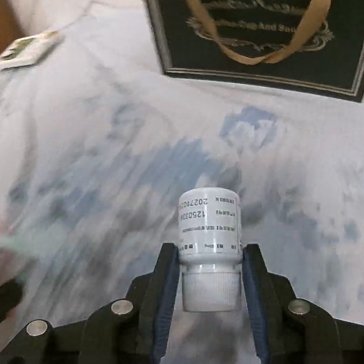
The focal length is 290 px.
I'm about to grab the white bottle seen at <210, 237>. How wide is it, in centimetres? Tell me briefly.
About 2.6 cm.

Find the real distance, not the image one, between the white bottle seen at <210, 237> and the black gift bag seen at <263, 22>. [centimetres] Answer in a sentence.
I get 25.3 cm.

